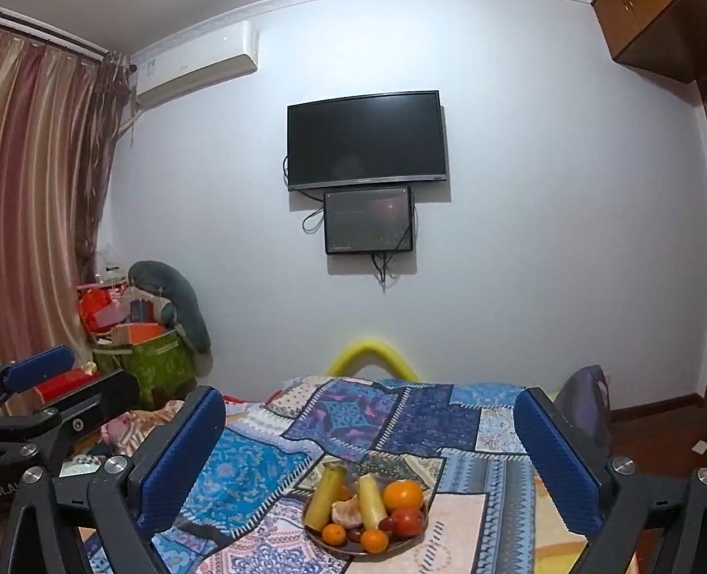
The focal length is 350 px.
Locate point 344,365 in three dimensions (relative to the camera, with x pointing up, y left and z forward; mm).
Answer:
(-378, 43, 1641)

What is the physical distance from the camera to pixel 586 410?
47.75 inches

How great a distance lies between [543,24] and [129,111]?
2.612 meters

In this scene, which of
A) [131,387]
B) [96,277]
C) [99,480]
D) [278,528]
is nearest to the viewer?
[99,480]

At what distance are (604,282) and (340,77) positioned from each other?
1648 millimetres

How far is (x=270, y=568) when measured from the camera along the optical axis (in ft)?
1.140

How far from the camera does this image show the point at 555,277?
141.7 centimetres

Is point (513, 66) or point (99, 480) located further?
point (513, 66)

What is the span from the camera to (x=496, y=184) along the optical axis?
142.9 cm

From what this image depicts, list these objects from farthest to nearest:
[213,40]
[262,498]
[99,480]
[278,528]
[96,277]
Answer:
[96,277] → [213,40] → [262,498] → [278,528] → [99,480]

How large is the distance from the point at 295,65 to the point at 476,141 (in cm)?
100.9

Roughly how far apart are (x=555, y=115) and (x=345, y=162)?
3.464ft

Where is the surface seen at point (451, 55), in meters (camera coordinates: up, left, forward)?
(1.154, -0.469, 1.389)

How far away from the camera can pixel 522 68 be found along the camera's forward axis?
1324mm

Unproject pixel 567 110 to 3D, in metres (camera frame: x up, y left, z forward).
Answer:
(0.882, -1.035, 1.305)

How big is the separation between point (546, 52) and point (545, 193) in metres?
0.798

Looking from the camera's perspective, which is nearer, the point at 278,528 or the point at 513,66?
the point at 278,528

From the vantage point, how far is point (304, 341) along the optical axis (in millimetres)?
1696

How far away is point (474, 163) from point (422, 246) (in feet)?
1.516

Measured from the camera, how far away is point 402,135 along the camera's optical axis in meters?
1.424

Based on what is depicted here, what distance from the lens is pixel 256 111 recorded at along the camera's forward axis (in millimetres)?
1615

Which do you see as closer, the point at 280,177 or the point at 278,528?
the point at 278,528

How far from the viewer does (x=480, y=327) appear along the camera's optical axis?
4.980ft
